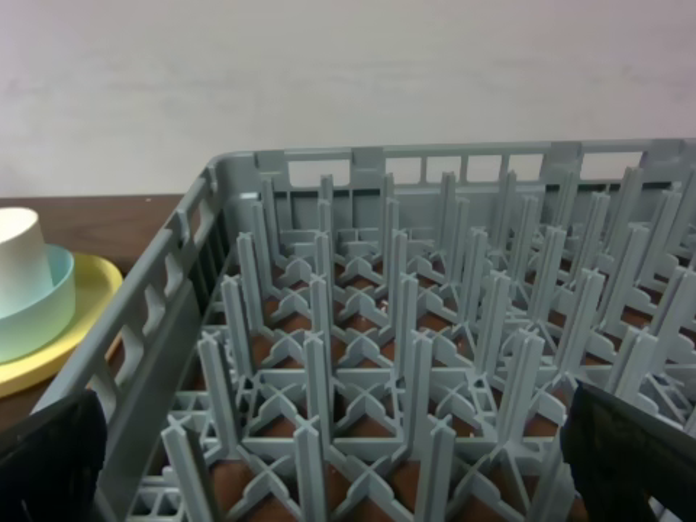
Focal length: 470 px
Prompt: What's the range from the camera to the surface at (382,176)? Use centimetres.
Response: About 45.1 cm.

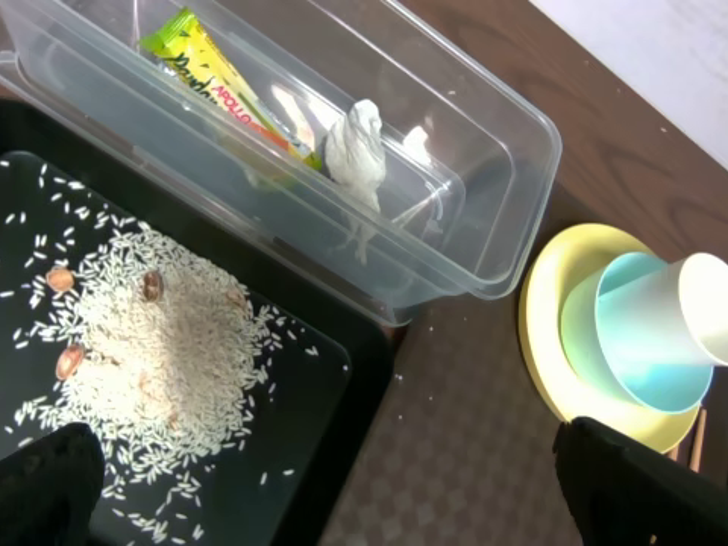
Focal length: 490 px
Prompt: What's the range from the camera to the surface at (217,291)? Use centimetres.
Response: About 29.7 cm.

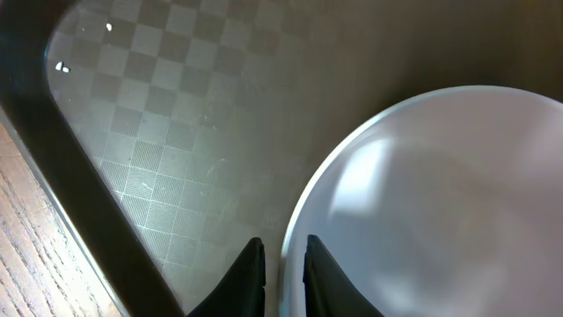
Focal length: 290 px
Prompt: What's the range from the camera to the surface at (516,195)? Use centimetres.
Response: About 11.9 cm.

